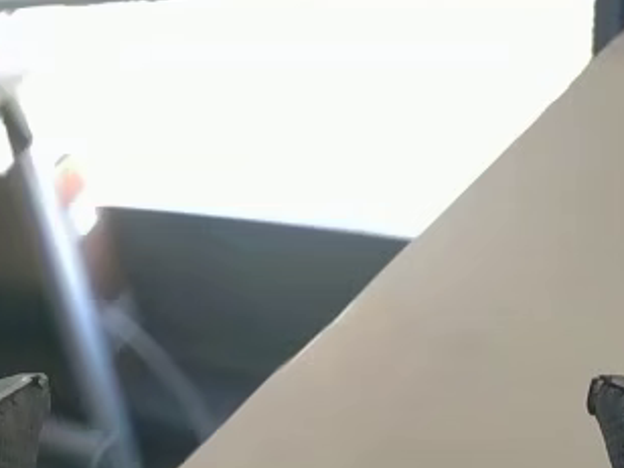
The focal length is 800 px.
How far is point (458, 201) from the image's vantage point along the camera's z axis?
488 mm

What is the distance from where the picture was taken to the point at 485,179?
509 millimetres

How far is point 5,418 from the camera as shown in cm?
8.5

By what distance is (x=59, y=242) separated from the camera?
1.151 meters

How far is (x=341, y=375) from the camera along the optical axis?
1.169ft

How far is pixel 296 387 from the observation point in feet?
1.161
